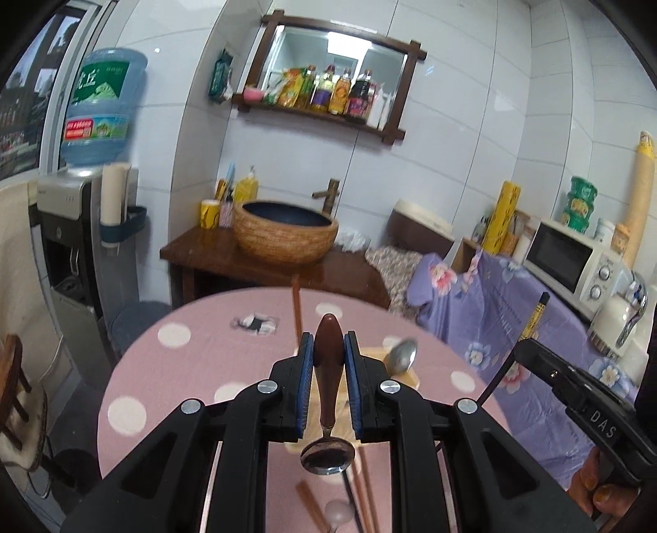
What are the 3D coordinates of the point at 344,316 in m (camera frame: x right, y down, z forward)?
(0.039, 0.107, 0.643)

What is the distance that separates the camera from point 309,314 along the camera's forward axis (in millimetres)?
617

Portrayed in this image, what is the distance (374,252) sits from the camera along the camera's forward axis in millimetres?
1084

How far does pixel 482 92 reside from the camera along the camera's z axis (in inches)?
33.85

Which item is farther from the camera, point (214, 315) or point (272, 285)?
point (272, 285)

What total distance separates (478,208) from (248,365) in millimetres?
1302

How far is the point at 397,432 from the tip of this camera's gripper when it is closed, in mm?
75

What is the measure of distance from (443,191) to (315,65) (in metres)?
0.87

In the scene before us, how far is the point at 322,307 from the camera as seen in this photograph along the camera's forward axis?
65.9 centimetres

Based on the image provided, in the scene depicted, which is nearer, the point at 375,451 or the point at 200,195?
the point at 375,451

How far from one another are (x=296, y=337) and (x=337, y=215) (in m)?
0.76

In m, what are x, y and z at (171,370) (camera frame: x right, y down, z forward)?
(-0.270, 0.164, 0.347)

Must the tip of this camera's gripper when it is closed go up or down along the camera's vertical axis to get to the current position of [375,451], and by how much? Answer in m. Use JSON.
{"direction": "down", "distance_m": 0.237}

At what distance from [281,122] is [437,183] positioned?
0.79 metres

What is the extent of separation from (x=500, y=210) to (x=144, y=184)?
1.47m

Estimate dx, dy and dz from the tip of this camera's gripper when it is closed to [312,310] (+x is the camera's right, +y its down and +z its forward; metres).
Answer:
(-0.042, 0.055, 0.503)

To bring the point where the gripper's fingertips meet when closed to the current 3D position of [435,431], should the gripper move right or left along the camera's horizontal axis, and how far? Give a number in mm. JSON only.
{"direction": "right", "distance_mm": 34}

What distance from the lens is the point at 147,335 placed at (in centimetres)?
39.1

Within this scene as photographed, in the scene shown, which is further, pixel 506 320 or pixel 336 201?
pixel 336 201

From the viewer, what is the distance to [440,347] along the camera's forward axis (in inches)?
23.92

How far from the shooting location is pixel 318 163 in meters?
1.05

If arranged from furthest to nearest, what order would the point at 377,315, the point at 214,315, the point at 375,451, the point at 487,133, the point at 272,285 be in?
1. the point at 487,133
2. the point at 272,285
3. the point at 377,315
4. the point at 214,315
5. the point at 375,451

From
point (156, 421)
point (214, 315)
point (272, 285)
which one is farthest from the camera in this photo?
point (272, 285)

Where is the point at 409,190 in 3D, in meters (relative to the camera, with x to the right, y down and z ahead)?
(0.380, -0.401, 1.112)

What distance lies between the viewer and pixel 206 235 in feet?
2.95

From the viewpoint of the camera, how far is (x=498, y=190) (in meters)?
1.10

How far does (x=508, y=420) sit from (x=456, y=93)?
140.5cm
